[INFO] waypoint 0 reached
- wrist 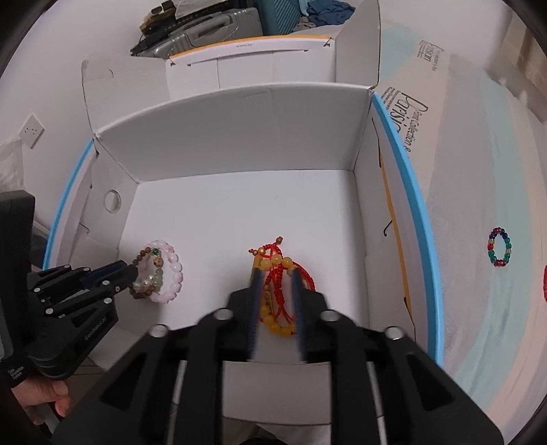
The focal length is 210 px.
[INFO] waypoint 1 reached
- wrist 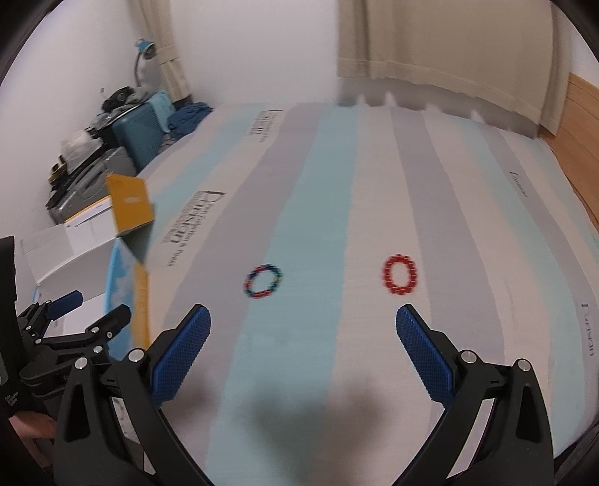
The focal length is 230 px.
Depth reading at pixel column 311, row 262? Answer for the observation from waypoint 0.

0.209 metres

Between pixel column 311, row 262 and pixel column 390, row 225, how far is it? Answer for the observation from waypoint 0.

0.093 metres

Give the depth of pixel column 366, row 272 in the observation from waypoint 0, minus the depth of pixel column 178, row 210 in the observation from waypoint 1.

-0.361 metres

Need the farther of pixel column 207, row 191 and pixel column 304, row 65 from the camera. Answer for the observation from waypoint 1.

pixel column 304, row 65

